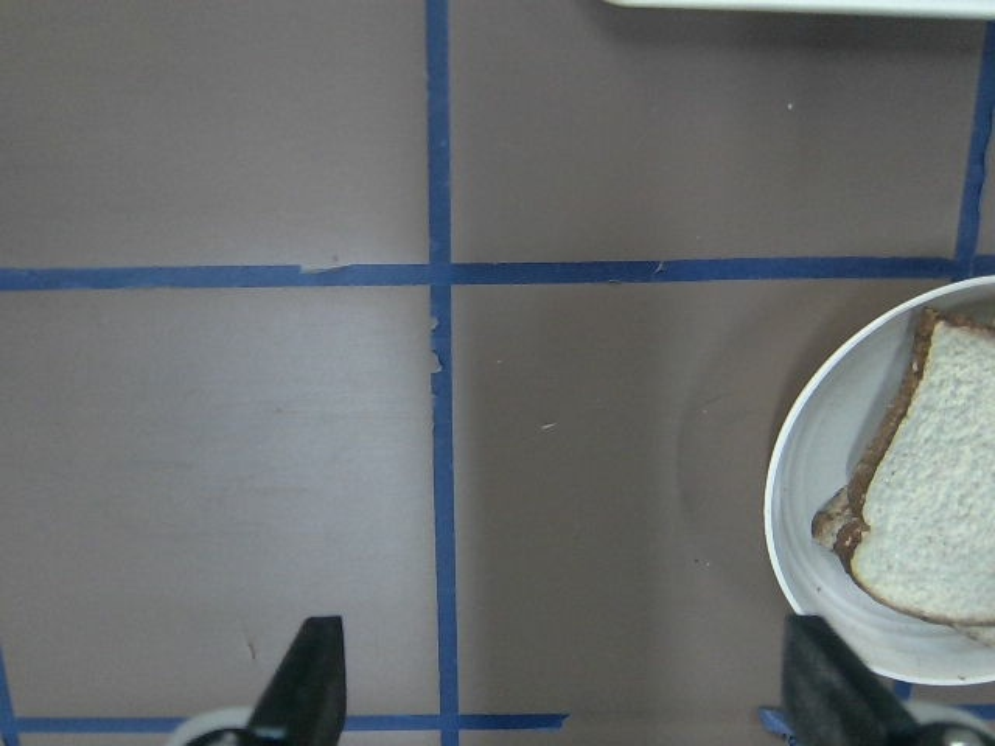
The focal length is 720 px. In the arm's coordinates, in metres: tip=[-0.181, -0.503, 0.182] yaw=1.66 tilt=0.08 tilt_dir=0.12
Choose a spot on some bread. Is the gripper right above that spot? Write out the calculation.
Bread: at (910, 524)
Going straight down, the gripper lands at: (528, 417)
Offset right in the image: about 0.170 m
Offset up in the image: about -0.045 m
Image right, in the arm's axes = (cos(yaw), sin(yaw)) = (cos(1.66), sin(1.66)) = (-0.089, 0.996)
Image up, in the arm's axes = (-sin(yaw), cos(yaw)) = (-0.996, -0.089)
Move = offset right * image right + offset up * image up = 0.170 * (-0.089, 0.996) + (-0.045) * (-0.996, -0.089) = (0.030, 0.173) m
Target = tip + move = (-0.181, -0.503) + (0.030, 0.173) = (-0.151, -0.330) m
Distance to move = sqrt(0.030^2 + 0.173^2) = 0.176 m
Lined up (within 0.02 m)? 0.176 >= 0.02, so no
